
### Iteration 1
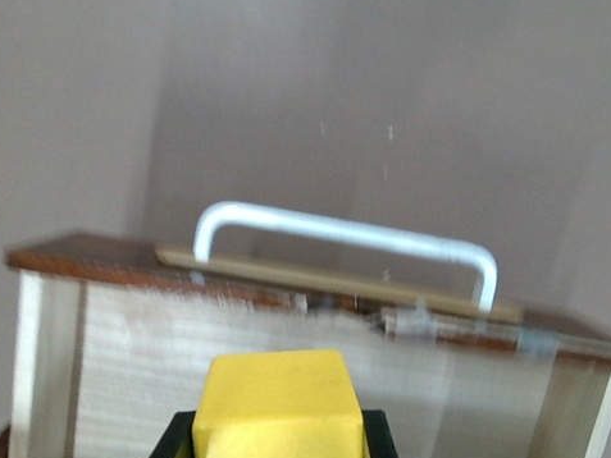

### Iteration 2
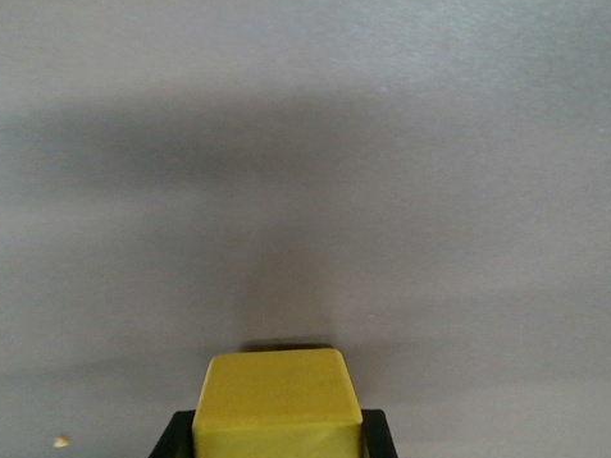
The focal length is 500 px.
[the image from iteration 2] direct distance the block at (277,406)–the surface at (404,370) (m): 0.066
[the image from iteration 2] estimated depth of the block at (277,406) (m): 0.150
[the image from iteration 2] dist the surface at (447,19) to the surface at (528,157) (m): 0.053
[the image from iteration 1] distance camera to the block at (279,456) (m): 0.147
